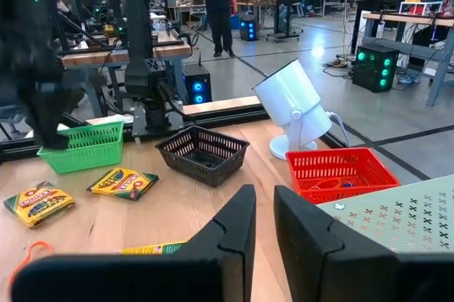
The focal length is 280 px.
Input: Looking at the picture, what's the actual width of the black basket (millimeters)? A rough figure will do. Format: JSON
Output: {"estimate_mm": 165}
